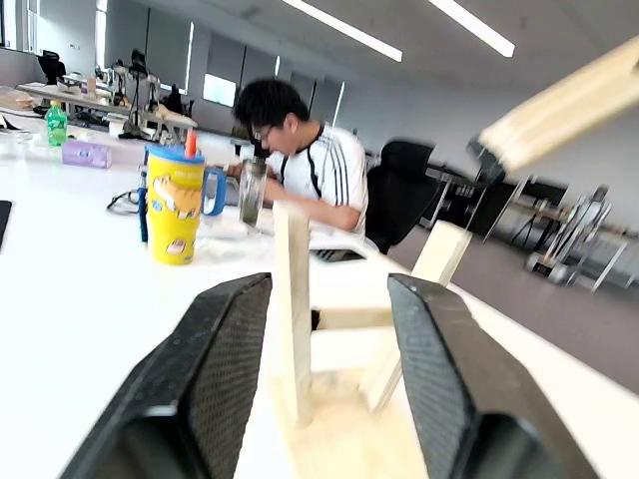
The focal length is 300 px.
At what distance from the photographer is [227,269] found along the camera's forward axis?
0.60 metres

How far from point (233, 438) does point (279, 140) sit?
1.18m

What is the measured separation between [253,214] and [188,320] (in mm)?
814

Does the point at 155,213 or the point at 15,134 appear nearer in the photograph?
the point at 155,213

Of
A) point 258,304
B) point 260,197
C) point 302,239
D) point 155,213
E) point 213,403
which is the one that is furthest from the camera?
point 260,197

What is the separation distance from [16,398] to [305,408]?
0.28 metres

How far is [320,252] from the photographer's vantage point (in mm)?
779

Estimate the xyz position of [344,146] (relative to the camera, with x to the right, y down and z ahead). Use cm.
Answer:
(6.6, -41.3, 108.0)

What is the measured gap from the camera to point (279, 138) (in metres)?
1.12

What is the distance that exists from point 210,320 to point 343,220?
0.97 m

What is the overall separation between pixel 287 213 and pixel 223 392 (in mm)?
163

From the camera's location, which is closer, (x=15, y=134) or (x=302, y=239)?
(x=302, y=239)

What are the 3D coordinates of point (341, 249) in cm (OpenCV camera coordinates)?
(4.4, -3.2, 84.5)

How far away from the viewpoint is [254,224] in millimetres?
865

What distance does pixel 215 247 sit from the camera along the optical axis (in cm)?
67.0

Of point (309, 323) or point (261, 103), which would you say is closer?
point (309, 323)

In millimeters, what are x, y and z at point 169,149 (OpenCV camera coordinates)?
(-266, -190, 513)

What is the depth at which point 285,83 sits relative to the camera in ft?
3.48

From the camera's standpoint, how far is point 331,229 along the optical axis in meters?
1.02

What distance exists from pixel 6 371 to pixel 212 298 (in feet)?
1.29

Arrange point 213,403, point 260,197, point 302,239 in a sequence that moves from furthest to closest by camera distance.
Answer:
point 260,197 → point 302,239 → point 213,403

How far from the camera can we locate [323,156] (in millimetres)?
1110

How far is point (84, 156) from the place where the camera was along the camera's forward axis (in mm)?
985
